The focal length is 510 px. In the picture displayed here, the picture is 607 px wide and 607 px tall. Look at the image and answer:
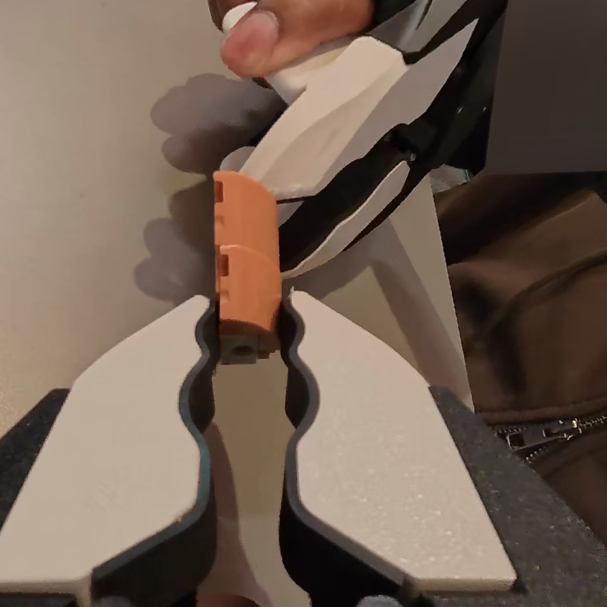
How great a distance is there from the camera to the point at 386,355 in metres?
0.104

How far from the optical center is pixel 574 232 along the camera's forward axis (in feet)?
1.003

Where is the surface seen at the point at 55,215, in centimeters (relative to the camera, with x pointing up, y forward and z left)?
(3.2, 18.4, 9.3)

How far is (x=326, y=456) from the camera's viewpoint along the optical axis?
0.079m

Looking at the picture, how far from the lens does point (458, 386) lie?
11.01 inches

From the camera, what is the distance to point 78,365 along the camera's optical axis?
0.531 feet

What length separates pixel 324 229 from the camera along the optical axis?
181 millimetres

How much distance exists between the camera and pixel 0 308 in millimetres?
156

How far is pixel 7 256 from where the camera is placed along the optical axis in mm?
166

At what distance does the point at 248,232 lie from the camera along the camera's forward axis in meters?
0.126
